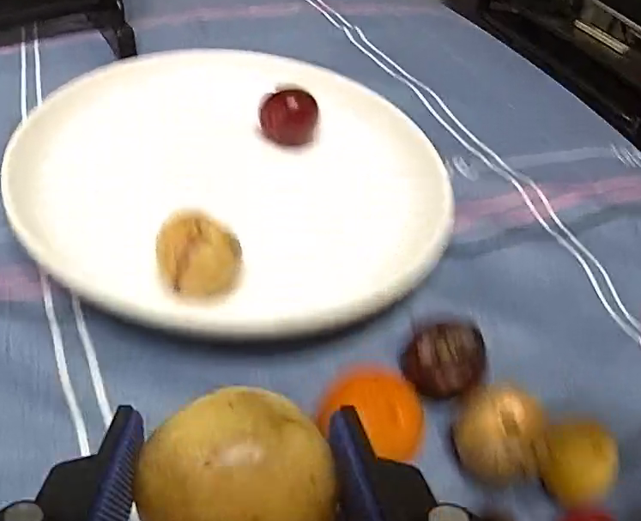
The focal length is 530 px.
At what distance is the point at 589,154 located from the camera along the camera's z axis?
0.419 metres

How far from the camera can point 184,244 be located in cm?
22.4

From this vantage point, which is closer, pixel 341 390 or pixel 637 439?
pixel 341 390

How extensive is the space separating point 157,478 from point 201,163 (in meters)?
0.249

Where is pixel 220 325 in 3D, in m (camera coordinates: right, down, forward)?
(-0.039, 0.025, 0.201)

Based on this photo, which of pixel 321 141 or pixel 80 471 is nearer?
pixel 80 471

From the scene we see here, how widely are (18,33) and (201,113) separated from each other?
27.1 centimetres

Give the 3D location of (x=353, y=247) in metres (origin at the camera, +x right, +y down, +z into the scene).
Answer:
(0.018, -0.007, 0.288)

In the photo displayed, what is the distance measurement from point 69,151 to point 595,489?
33.3cm

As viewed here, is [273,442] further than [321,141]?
No

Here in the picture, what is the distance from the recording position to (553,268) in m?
0.310

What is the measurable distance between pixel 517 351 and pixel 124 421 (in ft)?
0.706

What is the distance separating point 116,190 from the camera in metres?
0.285

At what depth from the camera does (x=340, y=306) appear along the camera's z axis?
0.219 meters

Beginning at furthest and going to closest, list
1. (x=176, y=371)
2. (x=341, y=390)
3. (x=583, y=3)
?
(x=583, y=3), (x=176, y=371), (x=341, y=390)

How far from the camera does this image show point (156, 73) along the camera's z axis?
347mm

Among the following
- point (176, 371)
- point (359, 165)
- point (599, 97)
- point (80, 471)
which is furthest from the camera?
point (599, 97)

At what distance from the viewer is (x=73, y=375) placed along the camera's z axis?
20.2cm

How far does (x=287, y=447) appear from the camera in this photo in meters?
0.098

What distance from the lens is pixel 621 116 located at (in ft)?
3.053

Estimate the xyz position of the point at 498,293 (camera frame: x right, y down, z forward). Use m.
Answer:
(0.102, 0.018, 0.288)

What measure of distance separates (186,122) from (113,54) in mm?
159

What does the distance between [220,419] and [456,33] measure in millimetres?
574
